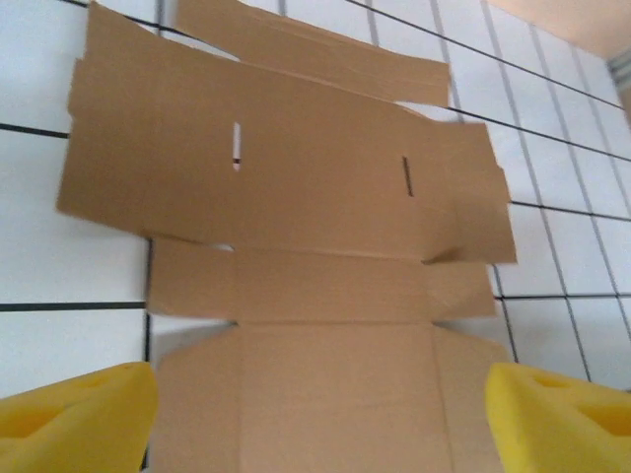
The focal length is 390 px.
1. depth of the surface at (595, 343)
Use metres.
I'd say 0.40m.
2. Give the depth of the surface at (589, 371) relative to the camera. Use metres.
Around 0.38m.
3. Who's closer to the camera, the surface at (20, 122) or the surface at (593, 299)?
The surface at (20, 122).
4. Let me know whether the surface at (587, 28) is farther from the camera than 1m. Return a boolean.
False
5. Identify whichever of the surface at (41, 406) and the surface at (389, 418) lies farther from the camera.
The surface at (389, 418) sits farther back.
